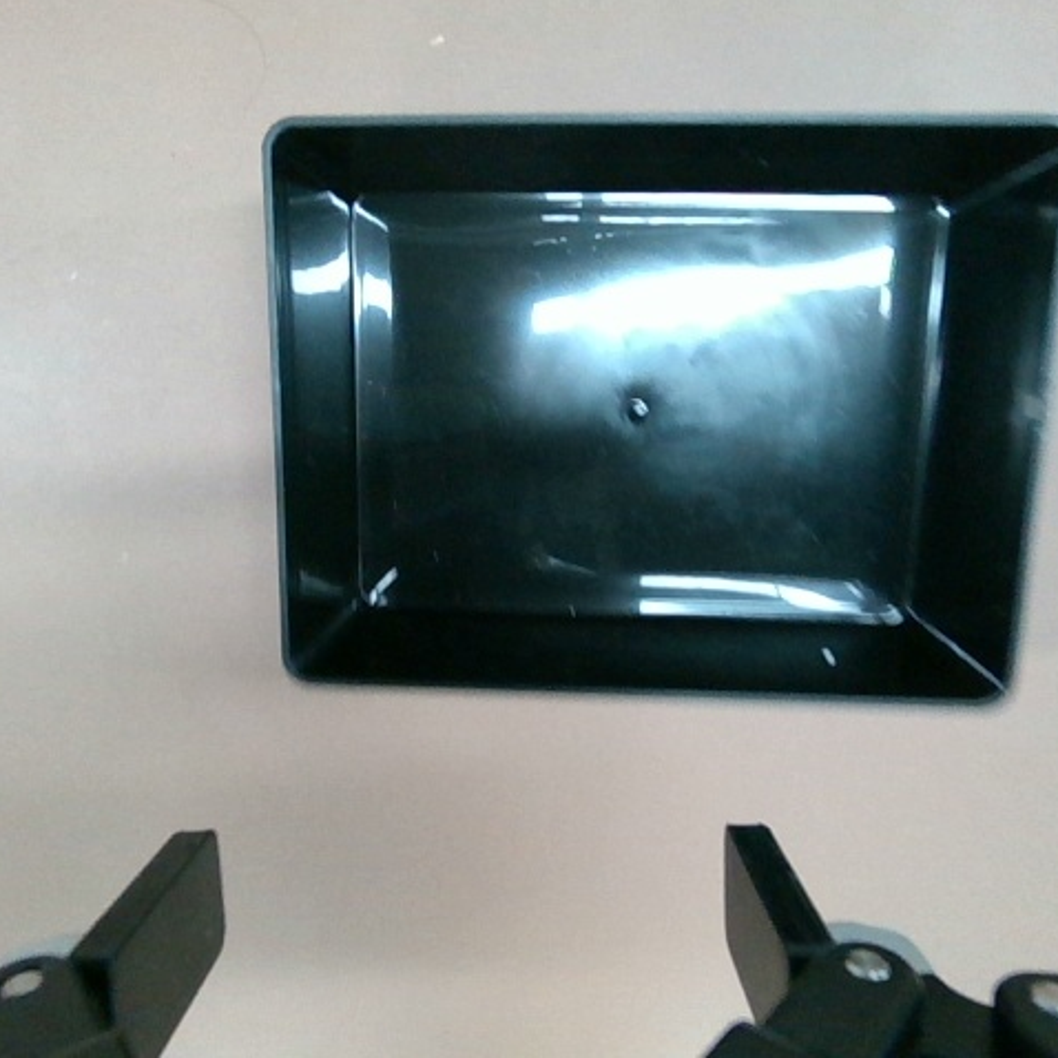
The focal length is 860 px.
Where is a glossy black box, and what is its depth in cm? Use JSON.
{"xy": [654, 403], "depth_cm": 45.0}
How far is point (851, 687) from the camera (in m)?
0.39
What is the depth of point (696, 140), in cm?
35.9
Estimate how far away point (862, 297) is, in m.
0.43
